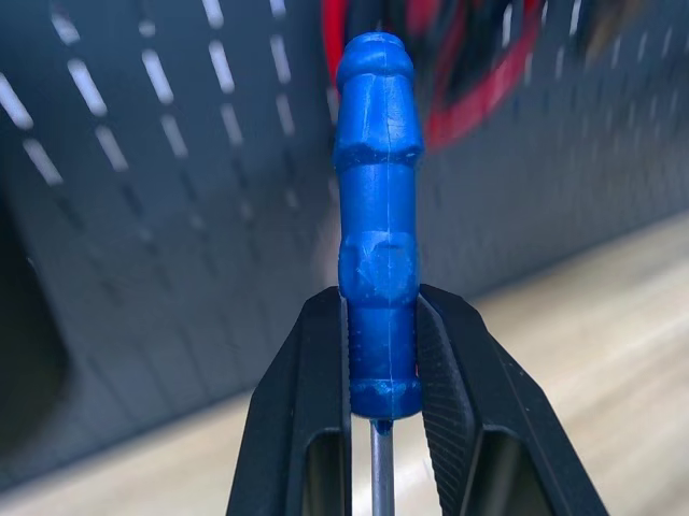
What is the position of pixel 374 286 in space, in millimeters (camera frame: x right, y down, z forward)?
(6, 6, 91)

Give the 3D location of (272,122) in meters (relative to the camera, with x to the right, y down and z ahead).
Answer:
(-0.030, -0.060, 0.182)

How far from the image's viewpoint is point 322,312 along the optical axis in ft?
0.27

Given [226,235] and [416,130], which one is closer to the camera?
[416,130]

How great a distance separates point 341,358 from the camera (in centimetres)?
7.0

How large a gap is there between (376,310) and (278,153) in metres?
0.12

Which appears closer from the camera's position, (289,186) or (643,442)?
(289,186)

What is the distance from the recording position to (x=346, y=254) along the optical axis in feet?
0.32

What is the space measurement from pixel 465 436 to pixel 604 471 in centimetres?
28.6

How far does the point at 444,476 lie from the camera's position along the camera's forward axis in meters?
0.07

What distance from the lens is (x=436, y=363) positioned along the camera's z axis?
0.08 metres

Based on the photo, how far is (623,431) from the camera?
0.964ft

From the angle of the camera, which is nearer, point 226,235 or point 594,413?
point 226,235

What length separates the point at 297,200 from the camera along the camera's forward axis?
0.701 ft

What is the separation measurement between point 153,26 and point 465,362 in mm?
151

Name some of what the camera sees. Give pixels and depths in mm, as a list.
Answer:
- small screwdriver (374, 259): 92 mm

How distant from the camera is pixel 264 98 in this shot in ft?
0.57

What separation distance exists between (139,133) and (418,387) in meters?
0.14
